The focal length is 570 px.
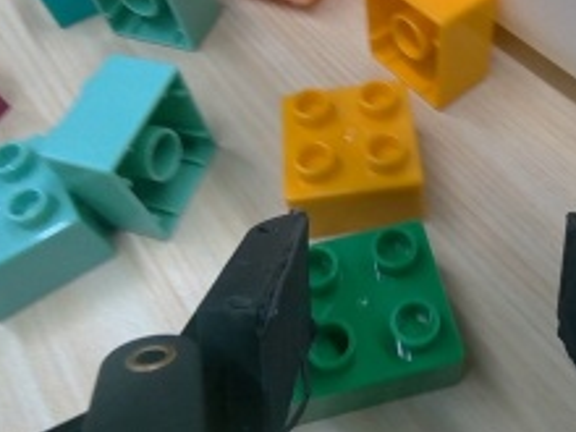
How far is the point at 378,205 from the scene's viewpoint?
0.130m

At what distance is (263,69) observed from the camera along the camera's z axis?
6.96 inches

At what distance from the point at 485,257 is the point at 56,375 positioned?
4.03 inches

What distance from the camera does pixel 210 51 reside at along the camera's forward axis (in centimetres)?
18.6

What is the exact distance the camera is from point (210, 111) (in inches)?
6.77

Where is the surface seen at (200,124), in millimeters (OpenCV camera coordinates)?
(-22, -24, 155)

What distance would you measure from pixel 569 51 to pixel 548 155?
0.027 meters

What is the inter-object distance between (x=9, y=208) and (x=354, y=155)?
0.255 ft

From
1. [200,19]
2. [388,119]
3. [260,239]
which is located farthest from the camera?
[200,19]

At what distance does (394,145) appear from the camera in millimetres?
128

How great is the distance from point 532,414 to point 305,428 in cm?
4.7

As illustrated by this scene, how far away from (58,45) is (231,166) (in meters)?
0.083

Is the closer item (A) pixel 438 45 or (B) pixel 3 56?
(A) pixel 438 45

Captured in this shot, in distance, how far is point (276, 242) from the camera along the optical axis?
3.51 inches

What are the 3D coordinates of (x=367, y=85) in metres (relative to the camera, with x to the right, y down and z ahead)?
(0.019, -0.031, 0.134)

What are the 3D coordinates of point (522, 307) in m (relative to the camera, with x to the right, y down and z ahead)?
(0.053, 0.021, 0.122)

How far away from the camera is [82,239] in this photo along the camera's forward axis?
0.468ft

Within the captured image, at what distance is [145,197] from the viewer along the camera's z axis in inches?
6.10

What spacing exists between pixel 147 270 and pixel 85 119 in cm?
3.9

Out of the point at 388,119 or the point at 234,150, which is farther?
the point at 234,150

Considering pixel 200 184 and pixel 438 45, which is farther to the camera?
pixel 200 184

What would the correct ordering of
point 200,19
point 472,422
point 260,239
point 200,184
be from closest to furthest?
1. point 260,239
2. point 472,422
3. point 200,184
4. point 200,19

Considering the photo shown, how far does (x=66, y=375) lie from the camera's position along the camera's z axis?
139mm
